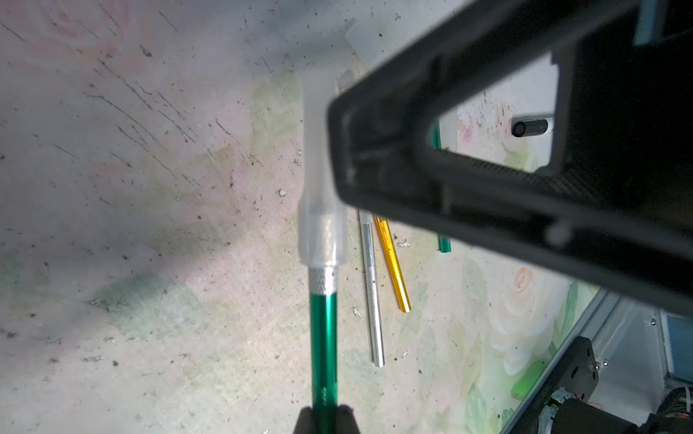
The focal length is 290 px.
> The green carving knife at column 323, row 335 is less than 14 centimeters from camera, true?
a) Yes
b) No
a)
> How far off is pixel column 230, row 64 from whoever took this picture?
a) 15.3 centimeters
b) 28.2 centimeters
a)
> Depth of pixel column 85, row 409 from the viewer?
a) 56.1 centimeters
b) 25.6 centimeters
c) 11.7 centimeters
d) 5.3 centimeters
c)
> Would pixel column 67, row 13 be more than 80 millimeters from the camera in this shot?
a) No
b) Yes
b)
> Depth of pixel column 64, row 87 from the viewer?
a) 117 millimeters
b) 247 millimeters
a)
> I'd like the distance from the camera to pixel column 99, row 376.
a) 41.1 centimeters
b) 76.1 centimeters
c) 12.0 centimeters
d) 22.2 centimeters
c)
